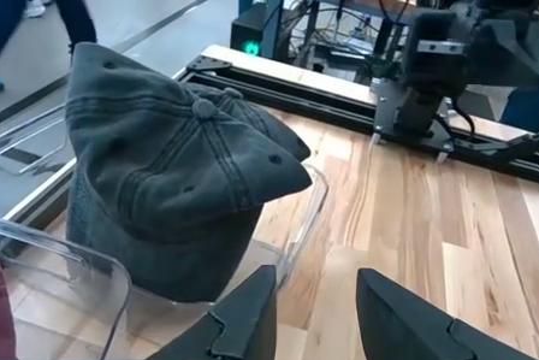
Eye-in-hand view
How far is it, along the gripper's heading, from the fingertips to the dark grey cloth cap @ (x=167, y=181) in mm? 162
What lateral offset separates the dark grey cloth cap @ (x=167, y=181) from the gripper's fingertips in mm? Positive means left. 94
